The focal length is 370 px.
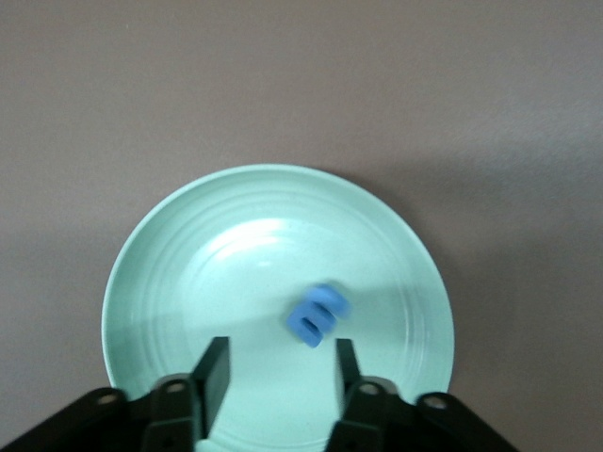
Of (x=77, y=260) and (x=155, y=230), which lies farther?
(x=77, y=260)

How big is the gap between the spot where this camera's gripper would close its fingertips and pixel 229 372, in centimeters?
2.4

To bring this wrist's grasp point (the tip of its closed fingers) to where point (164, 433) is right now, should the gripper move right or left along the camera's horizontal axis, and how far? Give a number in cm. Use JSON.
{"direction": "left", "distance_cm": 2.5}

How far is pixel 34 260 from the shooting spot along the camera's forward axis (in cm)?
24.0

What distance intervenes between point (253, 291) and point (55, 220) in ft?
0.46

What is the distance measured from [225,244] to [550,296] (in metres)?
0.20

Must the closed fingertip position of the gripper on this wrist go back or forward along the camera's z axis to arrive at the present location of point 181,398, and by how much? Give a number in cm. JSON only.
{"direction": "back", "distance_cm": 5.1}

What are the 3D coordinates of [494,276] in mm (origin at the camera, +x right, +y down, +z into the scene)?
(114, 28, 218)

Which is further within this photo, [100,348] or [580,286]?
[100,348]

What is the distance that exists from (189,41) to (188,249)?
0.410 feet

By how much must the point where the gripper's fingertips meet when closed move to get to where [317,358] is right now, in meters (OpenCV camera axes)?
(0.018, 0.017, 0.060)

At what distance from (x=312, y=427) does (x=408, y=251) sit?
0.13m

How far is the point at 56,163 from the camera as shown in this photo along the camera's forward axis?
0.23 meters

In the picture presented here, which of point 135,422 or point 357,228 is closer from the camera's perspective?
point 135,422

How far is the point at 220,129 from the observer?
0.22 m

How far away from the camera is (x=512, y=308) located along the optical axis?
0.718ft

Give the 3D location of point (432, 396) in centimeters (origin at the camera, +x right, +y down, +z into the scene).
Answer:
(3.9, 5.0, 10.9)

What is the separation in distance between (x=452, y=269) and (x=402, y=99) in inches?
4.15

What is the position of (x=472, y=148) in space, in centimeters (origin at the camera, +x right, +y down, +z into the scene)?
(9.8, -4.8, 21.2)

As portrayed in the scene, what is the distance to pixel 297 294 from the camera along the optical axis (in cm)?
22.0

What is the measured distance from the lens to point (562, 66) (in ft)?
0.67

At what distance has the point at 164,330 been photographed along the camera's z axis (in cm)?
22.6

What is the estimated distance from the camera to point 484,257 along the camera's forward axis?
21.7 cm

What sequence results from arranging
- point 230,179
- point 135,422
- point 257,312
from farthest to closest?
point 257,312 → point 230,179 → point 135,422

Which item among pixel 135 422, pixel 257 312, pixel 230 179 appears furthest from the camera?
pixel 257 312

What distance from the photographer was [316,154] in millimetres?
219

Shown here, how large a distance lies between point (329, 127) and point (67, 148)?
0.547ft
